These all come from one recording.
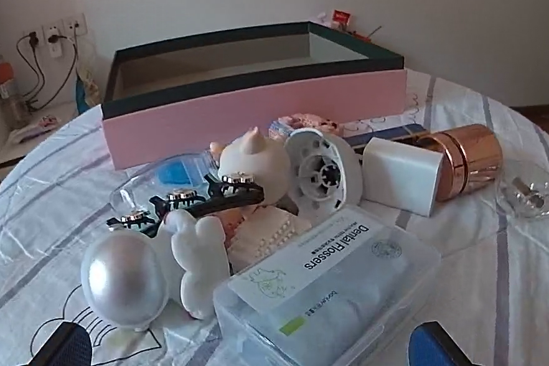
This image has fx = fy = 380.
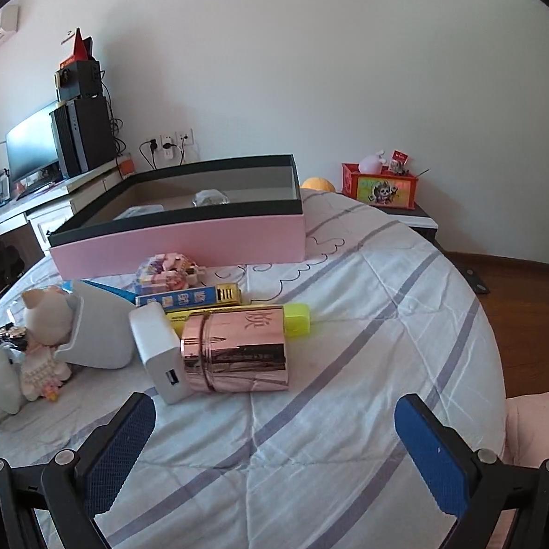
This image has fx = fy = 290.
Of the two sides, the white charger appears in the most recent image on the left.
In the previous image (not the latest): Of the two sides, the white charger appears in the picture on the right.
